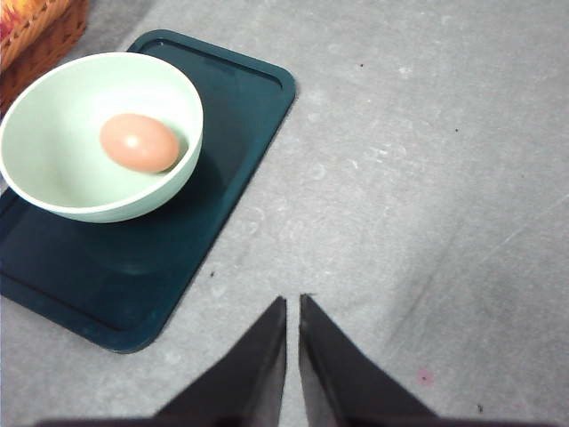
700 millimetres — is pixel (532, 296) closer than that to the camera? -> yes
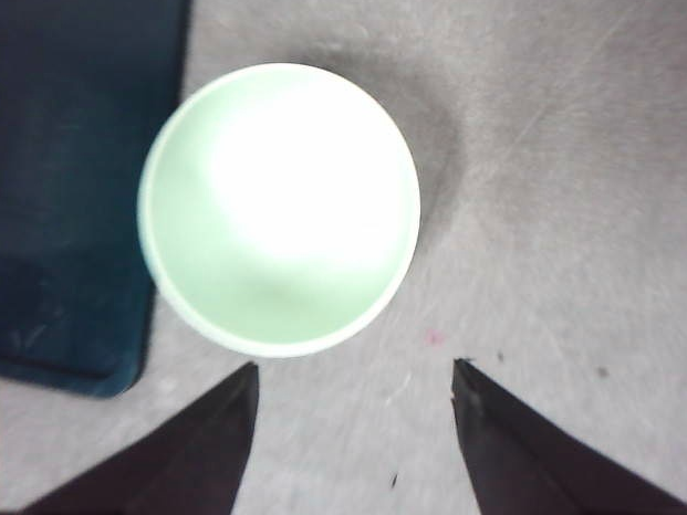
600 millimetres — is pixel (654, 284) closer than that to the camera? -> yes
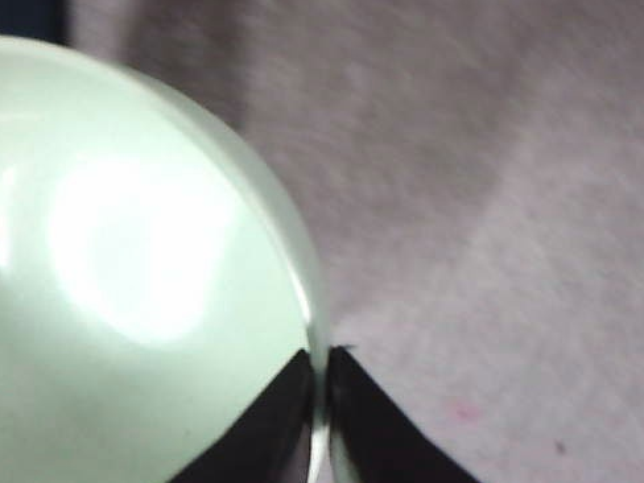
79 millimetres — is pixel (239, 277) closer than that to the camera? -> no
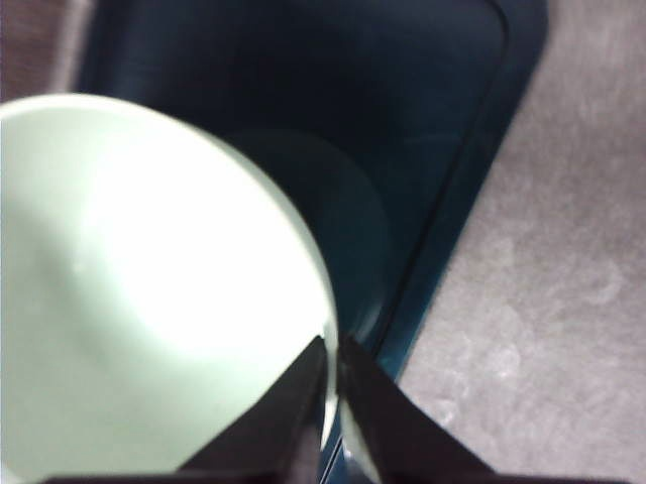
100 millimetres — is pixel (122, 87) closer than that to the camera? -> no
